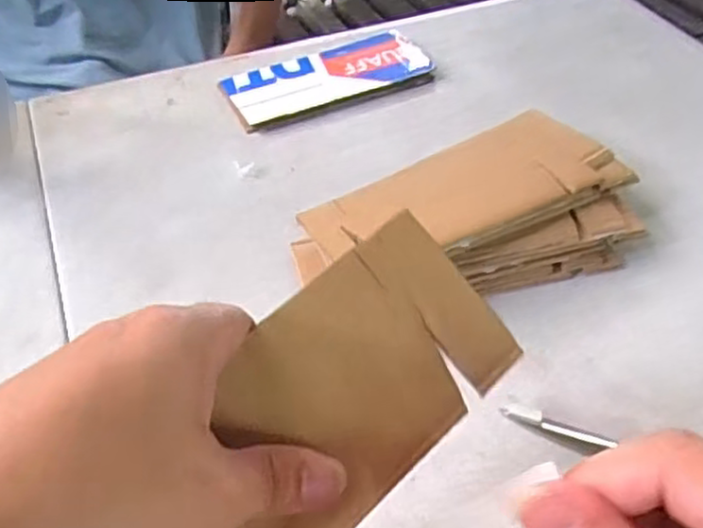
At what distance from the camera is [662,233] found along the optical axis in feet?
1.633

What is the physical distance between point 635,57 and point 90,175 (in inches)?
19.38

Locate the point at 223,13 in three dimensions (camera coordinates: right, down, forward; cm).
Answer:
(-15.5, -30.2, 85.5)

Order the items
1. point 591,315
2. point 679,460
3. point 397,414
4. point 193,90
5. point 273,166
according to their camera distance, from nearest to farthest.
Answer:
point 679,460 < point 397,414 < point 591,315 < point 273,166 < point 193,90

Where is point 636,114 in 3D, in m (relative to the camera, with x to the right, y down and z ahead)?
(0.238, -0.124, 0.591)

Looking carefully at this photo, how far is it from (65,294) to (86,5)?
45.0cm

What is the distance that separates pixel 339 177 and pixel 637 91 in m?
0.278

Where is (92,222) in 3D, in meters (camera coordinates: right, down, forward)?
(-0.189, -0.030, 0.517)

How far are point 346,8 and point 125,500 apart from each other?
8.820 feet

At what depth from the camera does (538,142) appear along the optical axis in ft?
1.629

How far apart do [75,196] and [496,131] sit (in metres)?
0.319

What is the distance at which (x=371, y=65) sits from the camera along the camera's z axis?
2.112 ft

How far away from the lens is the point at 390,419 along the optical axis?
0.820 feet

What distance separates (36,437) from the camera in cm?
16.3

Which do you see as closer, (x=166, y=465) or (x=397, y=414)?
(x=166, y=465)

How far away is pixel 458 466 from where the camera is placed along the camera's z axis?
0.369 m

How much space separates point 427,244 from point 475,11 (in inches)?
21.11

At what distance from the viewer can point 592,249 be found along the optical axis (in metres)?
0.474

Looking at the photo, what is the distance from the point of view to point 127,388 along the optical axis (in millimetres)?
181

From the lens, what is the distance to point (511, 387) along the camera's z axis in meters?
0.402

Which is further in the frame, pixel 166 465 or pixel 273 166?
pixel 273 166

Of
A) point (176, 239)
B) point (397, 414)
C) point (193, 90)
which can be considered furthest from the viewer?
point (193, 90)

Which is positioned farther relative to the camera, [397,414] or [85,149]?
[85,149]
